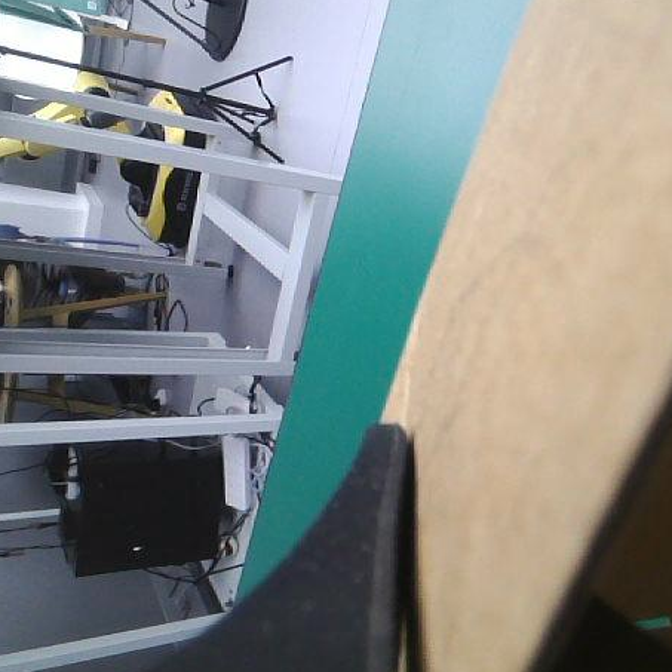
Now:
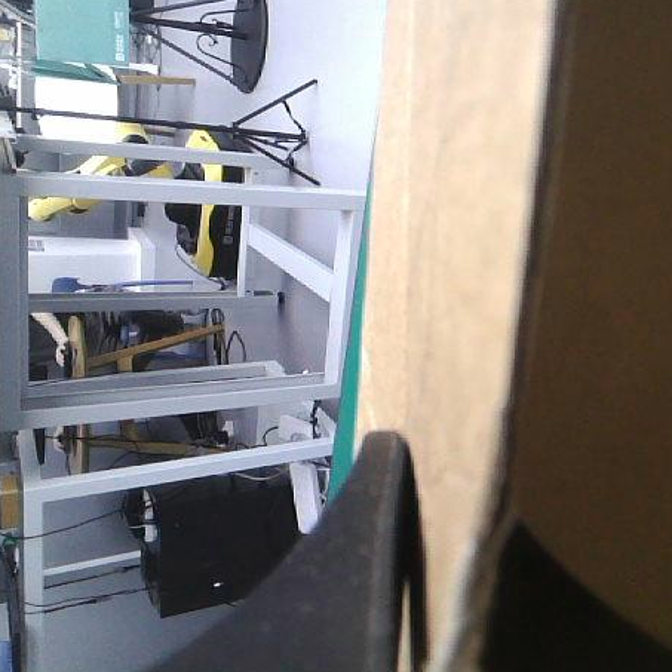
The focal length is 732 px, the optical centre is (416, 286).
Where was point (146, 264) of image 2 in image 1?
[92, 222]
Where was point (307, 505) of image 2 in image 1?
[237, 478]
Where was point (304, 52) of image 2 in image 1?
[282, 27]
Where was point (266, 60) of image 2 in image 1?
[242, 30]
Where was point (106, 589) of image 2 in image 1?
[20, 543]
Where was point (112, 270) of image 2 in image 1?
[56, 223]
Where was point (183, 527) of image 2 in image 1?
[107, 488]
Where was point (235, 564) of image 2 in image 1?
[155, 530]
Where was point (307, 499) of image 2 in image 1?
[237, 472]
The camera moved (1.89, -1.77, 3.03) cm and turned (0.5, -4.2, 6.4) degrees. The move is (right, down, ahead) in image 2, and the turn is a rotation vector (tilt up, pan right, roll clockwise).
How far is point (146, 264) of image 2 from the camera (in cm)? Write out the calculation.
Same point in image 1: (92, 222)
Lens distortion: small
With the camera's turn undone = (92, 222) rotated by (-0.5, 4.2, -6.4) degrees = (150, 263)
Disparity in x = 150 - 146 = 4 px, too small to triangulate
Depth by eye ≈ 434.7 cm
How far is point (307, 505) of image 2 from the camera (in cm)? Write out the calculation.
Same point in image 1: (237, 478)
Lens distortion: small
With the camera's turn undone = (237, 478) rotated by (-0.5, 4.2, -6.4) degrees = (315, 498)
Disparity in x = 315 - 307 = 8 px, too small to triangulate
Depth by eye ≈ 249.1 cm
